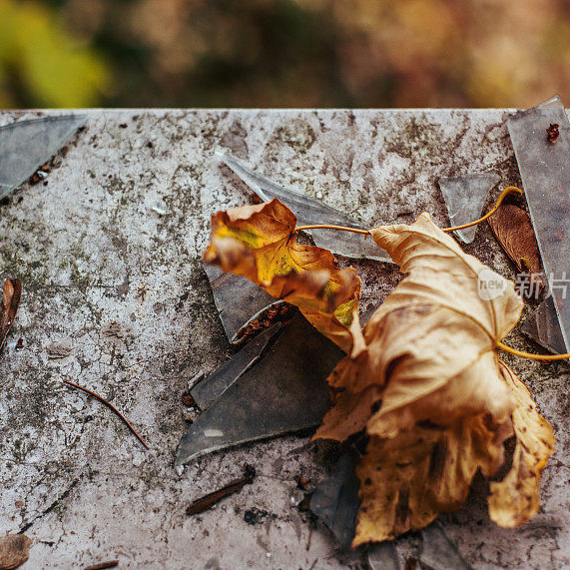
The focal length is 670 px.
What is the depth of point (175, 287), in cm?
24.6
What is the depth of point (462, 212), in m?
0.249
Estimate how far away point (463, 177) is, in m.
0.255
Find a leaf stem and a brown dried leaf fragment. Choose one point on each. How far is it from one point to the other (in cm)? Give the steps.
Leaf stem: at (443, 230), depth ≈ 23.1 cm
Brown dried leaf fragment: at (437, 393), depth ≈ 19.3 cm
Difference across the image ≈ 5.2 cm
Depth difference = 23.1 − 19.3 = 3.8 cm
Total distance = √(difference across the image² + depth difference²) = √(5.2² + 3.8²) = 6.4 cm
